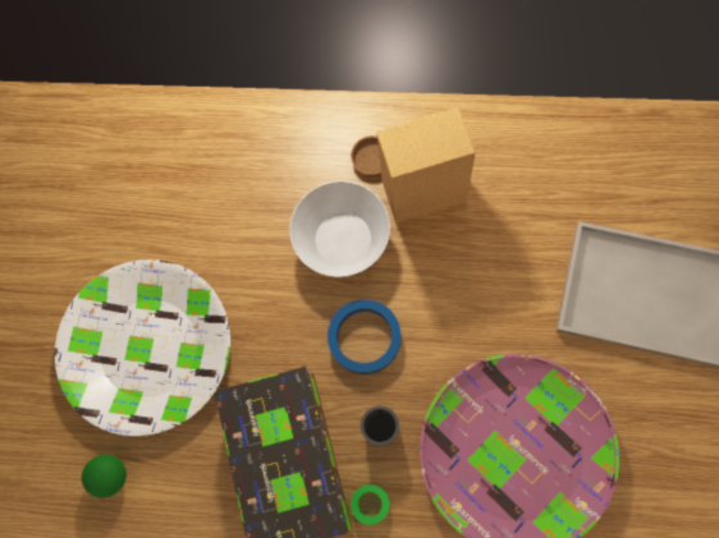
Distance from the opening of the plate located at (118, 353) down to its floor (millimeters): 25 millimeters
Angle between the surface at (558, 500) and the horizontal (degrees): 2°
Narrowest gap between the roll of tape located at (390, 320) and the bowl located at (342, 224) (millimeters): 40 millimeters
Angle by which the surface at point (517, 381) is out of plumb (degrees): 69°
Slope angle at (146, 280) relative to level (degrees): 27°
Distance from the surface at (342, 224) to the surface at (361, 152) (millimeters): 115 millimeters
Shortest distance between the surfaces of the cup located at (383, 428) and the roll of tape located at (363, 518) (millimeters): 51 millimeters
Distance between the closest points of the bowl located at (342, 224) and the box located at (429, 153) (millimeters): 10 millimeters
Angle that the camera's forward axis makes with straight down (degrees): 16°
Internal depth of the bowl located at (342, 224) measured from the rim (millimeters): 51 millimeters
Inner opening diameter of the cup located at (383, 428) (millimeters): 42 millimeters
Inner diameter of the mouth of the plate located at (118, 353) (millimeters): 238 millimeters
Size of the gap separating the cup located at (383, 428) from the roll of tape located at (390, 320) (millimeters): 51 millimeters
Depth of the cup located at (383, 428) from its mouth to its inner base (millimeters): 51 millimeters
